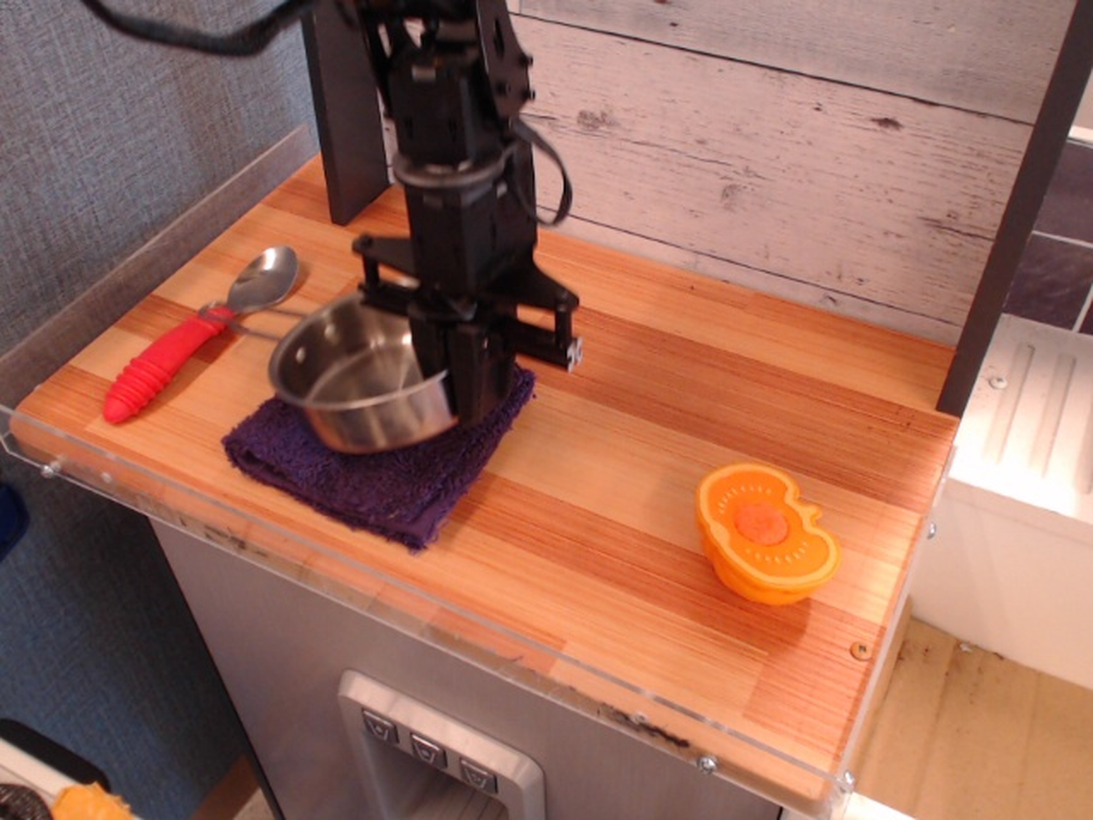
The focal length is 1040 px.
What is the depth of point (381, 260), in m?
0.408
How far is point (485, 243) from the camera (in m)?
0.382
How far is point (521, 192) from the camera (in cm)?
39.3
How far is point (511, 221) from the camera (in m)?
0.392
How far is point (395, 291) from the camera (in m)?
0.420
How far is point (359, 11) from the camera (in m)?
0.336
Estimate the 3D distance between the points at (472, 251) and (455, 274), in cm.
1.3
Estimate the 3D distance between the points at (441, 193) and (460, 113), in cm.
3.1
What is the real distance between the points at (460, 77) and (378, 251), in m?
0.093
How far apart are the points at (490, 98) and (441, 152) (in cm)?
2.6
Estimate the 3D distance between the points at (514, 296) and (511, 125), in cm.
6.0
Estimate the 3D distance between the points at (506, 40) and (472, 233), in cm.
6.7
